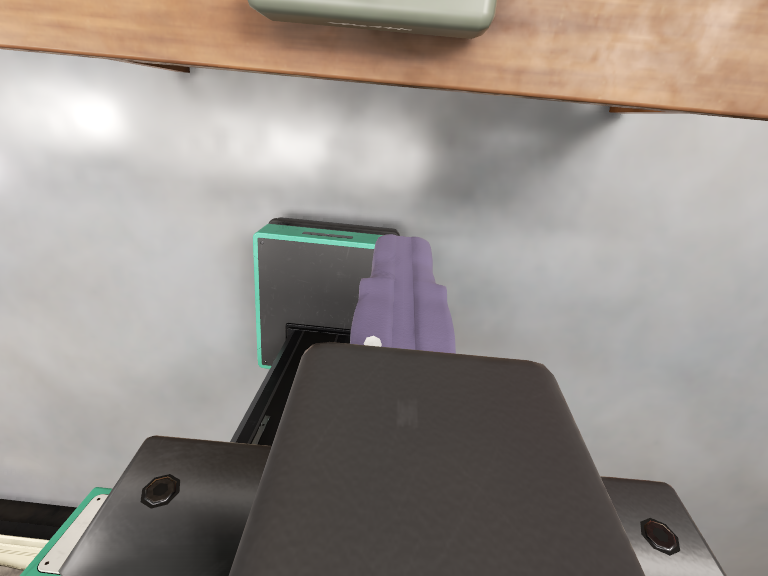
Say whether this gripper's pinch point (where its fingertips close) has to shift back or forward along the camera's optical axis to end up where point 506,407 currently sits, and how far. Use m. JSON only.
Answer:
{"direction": "back", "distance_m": 0.124}

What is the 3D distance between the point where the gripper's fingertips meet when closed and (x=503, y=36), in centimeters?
31.1

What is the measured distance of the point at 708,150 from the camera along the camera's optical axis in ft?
3.88

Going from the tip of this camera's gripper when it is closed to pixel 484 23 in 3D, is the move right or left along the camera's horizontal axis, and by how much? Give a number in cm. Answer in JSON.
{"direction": "right", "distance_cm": 7.1}

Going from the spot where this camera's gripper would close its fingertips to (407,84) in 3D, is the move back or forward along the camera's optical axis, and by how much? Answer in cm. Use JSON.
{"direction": "forward", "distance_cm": 22.4}

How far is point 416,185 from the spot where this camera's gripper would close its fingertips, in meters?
1.15

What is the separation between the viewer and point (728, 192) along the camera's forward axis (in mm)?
1225

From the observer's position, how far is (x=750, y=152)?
1180mm

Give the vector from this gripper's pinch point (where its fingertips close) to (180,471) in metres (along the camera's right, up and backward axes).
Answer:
(-0.036, -0.039, 0.110)

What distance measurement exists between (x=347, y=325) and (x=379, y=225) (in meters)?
0.35

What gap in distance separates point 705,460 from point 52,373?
260.4 centimetres

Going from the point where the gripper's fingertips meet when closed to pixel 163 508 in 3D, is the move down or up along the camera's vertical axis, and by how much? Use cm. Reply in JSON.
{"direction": "down", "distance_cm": 4.2}

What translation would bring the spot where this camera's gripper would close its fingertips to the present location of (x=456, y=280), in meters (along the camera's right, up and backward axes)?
(0.237, 0.012, -1.216)

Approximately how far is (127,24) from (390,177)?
3.025 feet

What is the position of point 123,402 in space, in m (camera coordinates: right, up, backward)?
(-1.059, -0.465, -1.672)

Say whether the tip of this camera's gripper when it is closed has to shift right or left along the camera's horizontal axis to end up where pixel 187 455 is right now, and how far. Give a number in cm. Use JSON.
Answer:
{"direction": "left", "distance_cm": 3.6}

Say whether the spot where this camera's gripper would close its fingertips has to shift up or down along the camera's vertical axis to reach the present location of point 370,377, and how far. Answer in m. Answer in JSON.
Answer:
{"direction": "down", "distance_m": 0.024}

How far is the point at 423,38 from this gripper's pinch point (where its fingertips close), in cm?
30.0

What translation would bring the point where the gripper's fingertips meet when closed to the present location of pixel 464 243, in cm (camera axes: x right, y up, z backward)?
(25.3, 13.0, -116.4)

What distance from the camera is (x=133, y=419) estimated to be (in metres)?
1.70
